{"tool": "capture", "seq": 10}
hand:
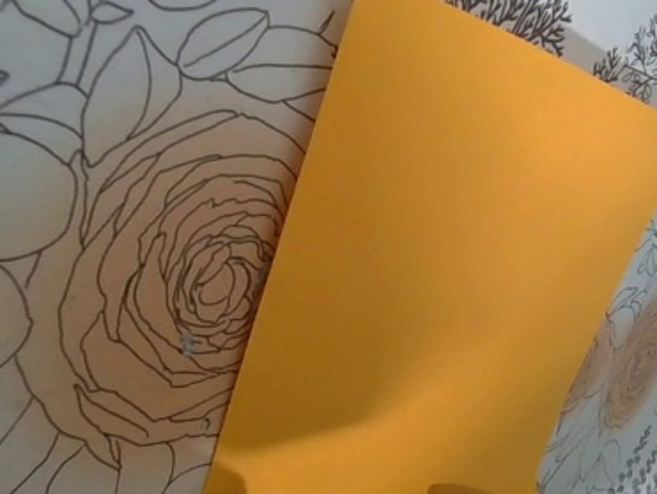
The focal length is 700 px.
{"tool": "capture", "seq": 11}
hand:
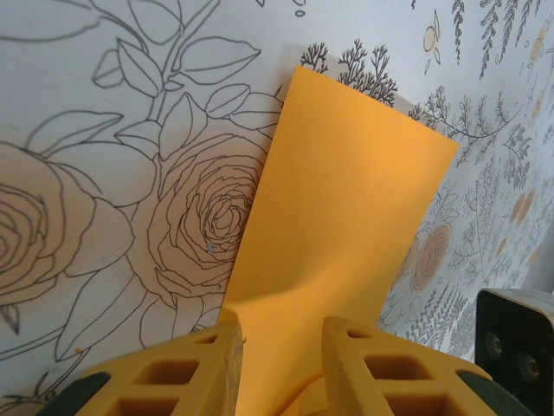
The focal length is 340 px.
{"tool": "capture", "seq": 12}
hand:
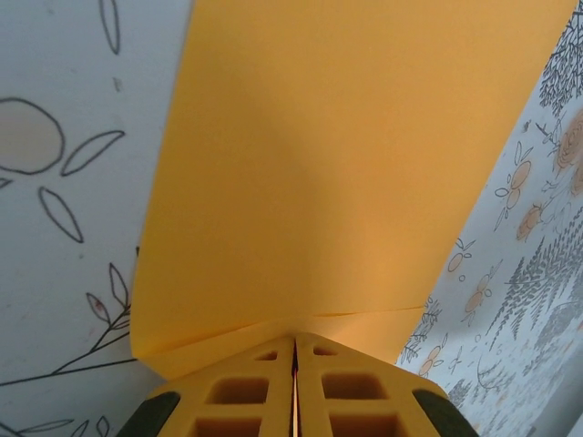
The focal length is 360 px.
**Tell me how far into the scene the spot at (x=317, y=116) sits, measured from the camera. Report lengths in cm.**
6.9

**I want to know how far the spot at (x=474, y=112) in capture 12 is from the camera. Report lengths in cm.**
9.9

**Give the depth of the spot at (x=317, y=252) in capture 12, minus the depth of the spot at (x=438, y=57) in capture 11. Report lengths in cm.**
-3.3

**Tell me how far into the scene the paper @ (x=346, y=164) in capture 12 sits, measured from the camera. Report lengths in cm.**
7.9

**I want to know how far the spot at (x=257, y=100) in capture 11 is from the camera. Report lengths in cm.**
7.2

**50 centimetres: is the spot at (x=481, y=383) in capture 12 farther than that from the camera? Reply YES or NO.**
NO

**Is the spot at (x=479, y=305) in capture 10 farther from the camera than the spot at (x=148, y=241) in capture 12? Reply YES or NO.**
YES

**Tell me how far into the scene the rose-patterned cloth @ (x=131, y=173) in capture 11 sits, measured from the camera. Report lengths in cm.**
5.9

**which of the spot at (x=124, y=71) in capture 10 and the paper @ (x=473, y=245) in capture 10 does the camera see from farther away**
paper @ (x=473, y=245) in capture 10

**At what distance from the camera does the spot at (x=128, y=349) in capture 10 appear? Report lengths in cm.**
7.2

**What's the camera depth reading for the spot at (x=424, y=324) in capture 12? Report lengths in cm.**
14.0

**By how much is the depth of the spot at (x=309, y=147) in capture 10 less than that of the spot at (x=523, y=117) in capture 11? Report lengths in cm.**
13.6

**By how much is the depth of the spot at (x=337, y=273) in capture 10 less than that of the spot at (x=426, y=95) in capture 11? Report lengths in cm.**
3.3

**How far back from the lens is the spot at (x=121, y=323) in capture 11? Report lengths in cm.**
6.8

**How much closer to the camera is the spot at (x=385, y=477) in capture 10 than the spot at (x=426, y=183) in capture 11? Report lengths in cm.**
2.8

